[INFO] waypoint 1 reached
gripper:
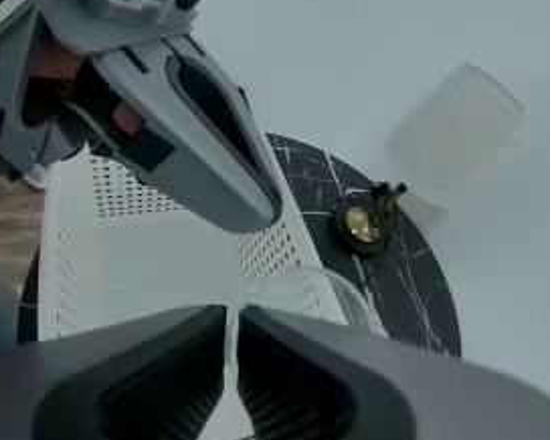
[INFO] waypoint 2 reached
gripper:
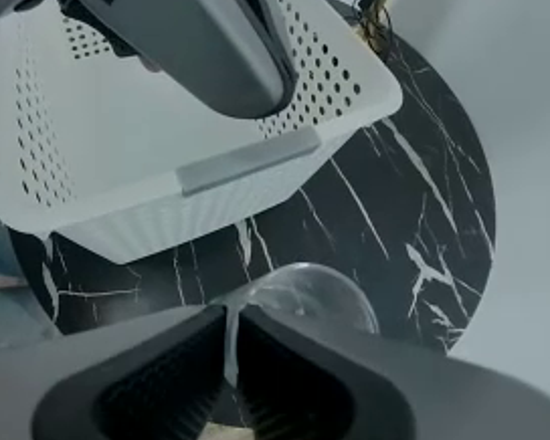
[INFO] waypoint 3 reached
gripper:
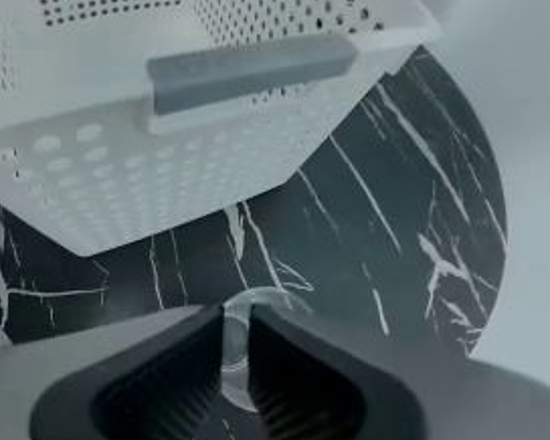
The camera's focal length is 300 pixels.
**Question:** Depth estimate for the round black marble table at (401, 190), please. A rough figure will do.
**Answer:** 0.38 meters

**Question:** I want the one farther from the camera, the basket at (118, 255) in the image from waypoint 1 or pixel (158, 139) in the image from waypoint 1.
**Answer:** the basket at (118, 255) in the image from waypoint 1

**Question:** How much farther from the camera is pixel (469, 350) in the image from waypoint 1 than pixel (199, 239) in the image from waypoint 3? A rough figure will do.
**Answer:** 0.31 meters

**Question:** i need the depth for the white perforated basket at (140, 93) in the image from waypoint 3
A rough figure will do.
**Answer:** 0.07 meters

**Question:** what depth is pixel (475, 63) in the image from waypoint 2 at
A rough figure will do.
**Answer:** 0.49 meters

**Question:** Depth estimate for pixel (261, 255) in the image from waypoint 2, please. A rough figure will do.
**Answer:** 0.36 meters

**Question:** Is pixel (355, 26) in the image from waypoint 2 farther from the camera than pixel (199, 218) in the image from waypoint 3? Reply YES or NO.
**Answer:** YES

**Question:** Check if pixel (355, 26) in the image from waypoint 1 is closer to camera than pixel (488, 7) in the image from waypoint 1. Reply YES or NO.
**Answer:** NO

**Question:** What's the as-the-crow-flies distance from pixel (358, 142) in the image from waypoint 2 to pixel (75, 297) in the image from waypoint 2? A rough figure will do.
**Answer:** 0.43 meters

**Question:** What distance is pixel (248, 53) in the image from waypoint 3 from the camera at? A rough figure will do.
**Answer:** 0.09 meters

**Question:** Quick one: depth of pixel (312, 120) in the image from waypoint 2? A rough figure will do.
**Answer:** 0.29 meters

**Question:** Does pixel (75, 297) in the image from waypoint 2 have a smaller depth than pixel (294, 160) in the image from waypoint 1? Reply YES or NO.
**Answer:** YES

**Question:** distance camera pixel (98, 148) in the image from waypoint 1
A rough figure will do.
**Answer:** 0.17 meters

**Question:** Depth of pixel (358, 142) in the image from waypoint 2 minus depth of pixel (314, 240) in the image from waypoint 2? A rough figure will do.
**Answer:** 0.07 meters

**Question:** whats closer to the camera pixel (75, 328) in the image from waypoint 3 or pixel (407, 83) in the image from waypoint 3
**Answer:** pixel (75, 328) in the image from waypoint 3

